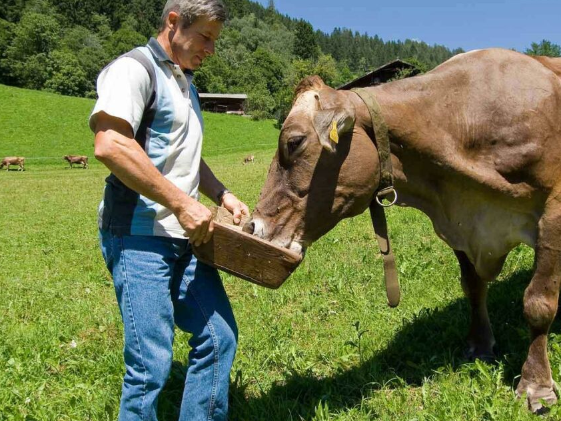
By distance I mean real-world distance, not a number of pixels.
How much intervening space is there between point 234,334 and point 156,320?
0.57 metres

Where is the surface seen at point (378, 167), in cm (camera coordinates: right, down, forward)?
(61, -27, 320)

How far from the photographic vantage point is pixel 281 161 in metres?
3.15

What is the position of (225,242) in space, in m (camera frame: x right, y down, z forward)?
(-0.29, 0.17, 2.64)

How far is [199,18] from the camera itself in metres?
2.58

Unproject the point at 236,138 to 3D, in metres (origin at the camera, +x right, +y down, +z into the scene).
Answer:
(-4.42, -7.23, 50.84)

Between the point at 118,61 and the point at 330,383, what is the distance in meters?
2.71

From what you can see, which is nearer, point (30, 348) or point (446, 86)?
point (446, 86)

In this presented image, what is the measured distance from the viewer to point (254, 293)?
5.95 m

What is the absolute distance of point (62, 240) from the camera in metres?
10.4

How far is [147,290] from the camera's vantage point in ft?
8.17

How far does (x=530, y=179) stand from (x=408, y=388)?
1.67 meters

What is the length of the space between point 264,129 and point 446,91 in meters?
57.1

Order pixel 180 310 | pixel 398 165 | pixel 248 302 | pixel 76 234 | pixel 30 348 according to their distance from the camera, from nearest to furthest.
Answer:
1. pixel 180 310
2. pixel 398 165
3. pixel 30 348
4. pixel 248 302
5. pixel 76 234

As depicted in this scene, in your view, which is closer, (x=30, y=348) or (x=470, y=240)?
(x=470, y=240)

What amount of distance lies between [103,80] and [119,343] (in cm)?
311

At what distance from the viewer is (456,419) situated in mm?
3151

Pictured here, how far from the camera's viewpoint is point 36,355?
4.41 metres

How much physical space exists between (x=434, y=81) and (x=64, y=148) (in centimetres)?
4015

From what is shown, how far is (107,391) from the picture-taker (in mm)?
3641

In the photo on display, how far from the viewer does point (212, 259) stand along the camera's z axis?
2.66 meters

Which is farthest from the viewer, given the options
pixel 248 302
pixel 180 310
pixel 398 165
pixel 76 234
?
pixel 76 234

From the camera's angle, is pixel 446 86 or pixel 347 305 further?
pixel 347 305
